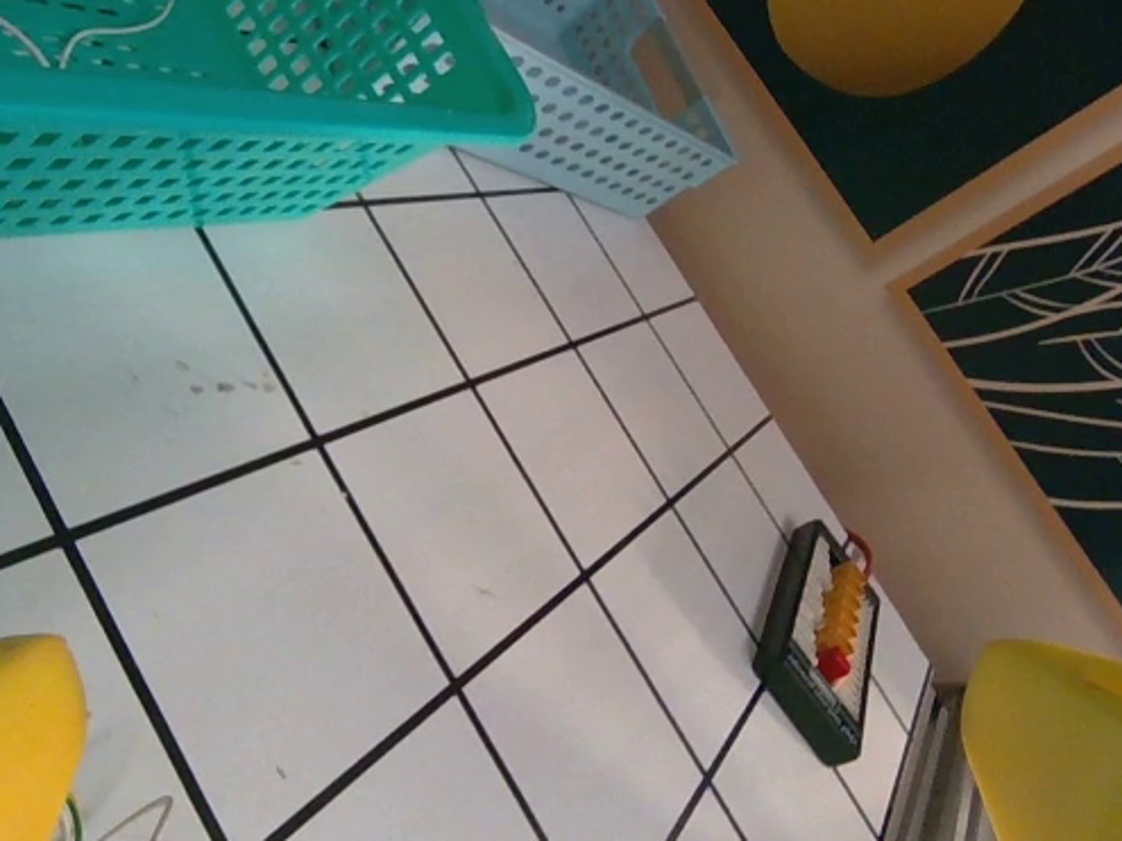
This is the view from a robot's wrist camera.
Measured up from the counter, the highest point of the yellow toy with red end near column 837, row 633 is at 1 in.
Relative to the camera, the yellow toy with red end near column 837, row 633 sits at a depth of 19 in.
